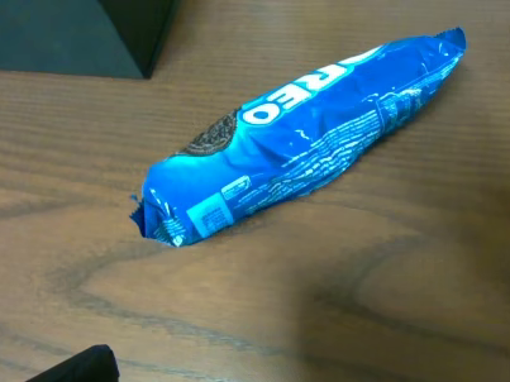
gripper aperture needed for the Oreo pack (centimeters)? 5.2
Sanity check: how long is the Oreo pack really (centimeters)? 17.4
